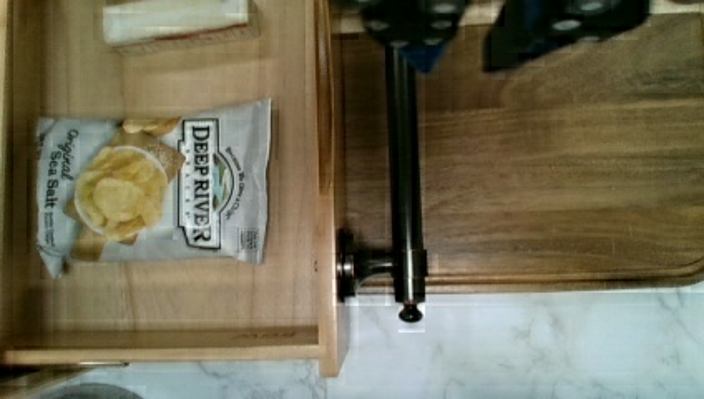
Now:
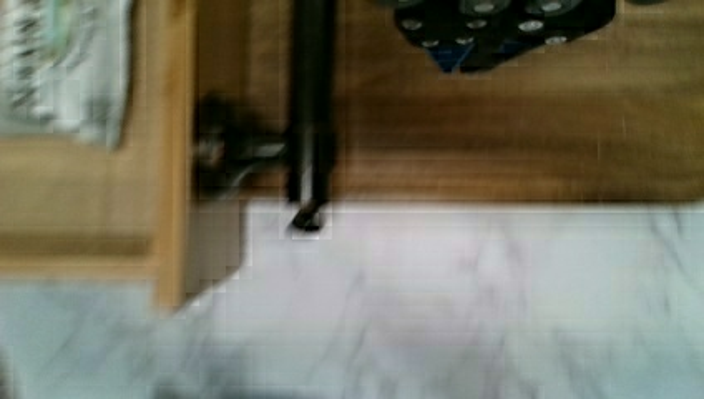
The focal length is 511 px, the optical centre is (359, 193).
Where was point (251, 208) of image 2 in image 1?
[354, 303]
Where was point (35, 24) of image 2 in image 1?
[204, 184]
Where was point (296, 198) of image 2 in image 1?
[401, 298]
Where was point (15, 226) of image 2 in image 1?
[184, 325]
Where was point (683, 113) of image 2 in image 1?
[673, 218]
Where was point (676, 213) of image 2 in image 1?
[678, 293]
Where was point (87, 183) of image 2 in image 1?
[237, 290]
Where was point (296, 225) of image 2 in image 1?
[402, 316]
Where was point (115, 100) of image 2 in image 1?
[260, 230]
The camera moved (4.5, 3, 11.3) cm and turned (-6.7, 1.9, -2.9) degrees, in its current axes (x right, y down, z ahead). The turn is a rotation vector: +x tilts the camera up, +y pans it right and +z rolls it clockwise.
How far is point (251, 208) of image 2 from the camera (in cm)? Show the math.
Match in image 1: (354, 303)
Lens distortion: small
Corrected for the turn = (354, 303) rotated by (6.7, -1.9, 2.9) degrees = (333, 241)
Parallax in x = 333 - 251 = 82 px
Pixels from centre = 333 - 359 = -26 px
Depth = (focal length * move right - pixels from centre * move ahead) / parallax = (511 * 4.5 - (-26) * 11.3) / 82 = (2299.5 - (-293.8)) / 82 = 2593.3 / 82 = 31.6 cm
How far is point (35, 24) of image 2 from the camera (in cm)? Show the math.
Match in image 1: (204, 184)
Lens distortion: small
Corrected for the turn = (204, 184) rotated by (6.7, -1.9, 2.9) degrees = (186, 115)
Parallax in x = 186 - 35 = 151 px
Pixels from centre = 186 - 359 = -173 px
Depth = (focal length * move right - pixels from centre * move ahead) / parallax = (511 * 4.5 - (-173) * 11.3) / 151 = (2299.5 - (-1954.9)) / 151 = 4254.4 / 151 = 28.2 cm
